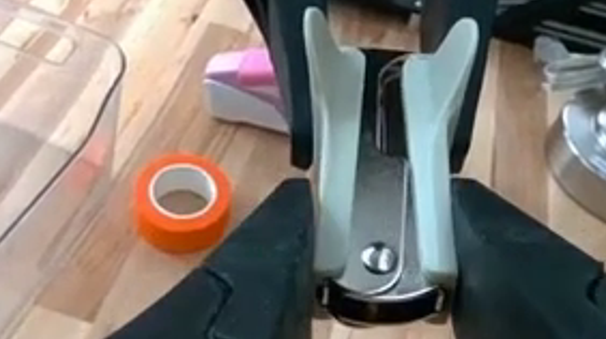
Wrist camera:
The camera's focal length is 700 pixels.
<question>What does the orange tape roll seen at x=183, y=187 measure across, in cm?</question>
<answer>5.9 centimetres</answer>
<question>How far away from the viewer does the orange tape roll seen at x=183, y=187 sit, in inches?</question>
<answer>17.9 inches</answer>
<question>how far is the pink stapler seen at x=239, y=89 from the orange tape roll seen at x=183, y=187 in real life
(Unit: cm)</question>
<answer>8.6 centimetres</answer>
